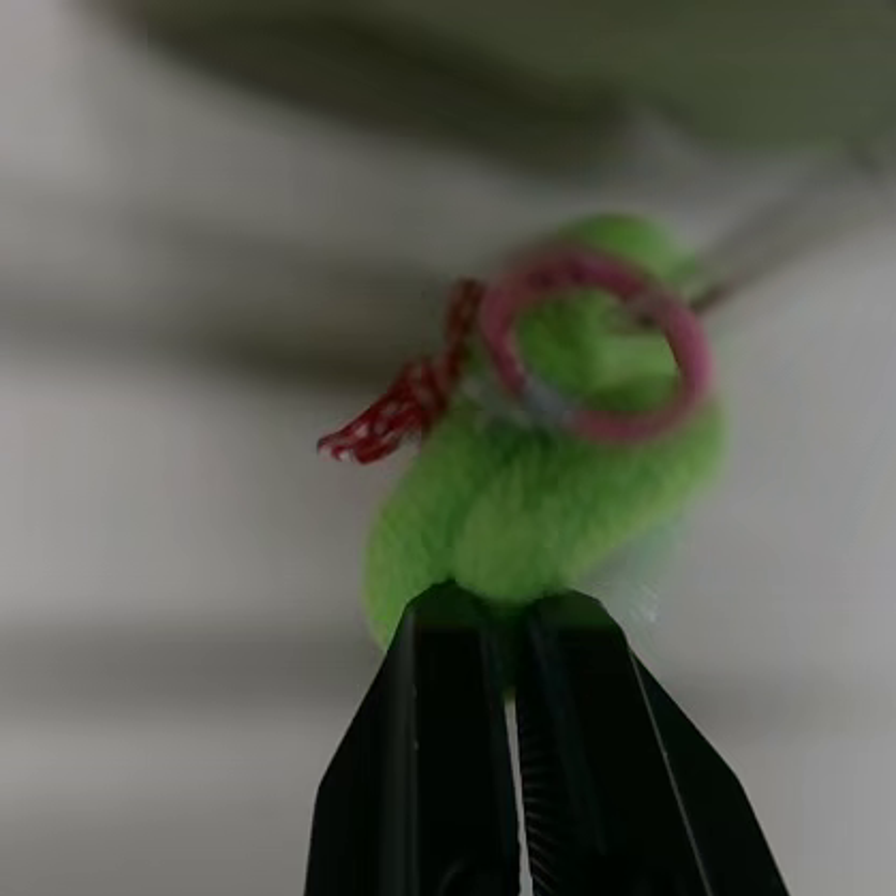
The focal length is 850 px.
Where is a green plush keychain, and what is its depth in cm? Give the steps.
Pixel: (572, 433)
Edge pixels: (487, 288), (570, 584)
Apparent size = √((570 - 487)² + (584 - 288)²) = 307 px
Actual size ≈ 3.3 cm
Distance from the camera = focal length × actual size / apparent size = 850 × 3.3 / 307 = 9.1 cm
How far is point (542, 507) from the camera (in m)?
0.086
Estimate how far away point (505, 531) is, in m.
0.086
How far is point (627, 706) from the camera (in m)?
0.071
